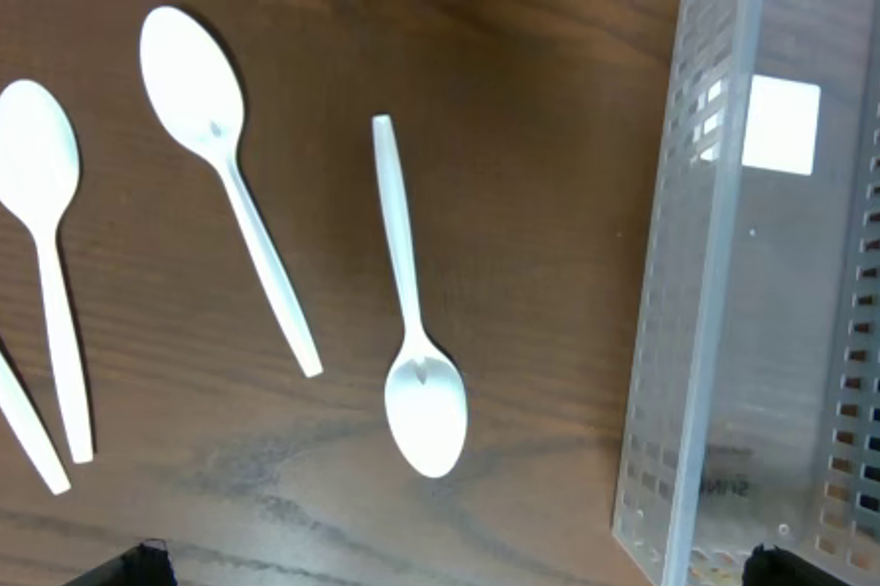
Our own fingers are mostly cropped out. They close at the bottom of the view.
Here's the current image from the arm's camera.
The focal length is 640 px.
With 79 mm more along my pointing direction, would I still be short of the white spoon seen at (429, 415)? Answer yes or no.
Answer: Yes.
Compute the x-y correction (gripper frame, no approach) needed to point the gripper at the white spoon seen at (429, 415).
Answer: Left: 11 mm, down: 85 mm.
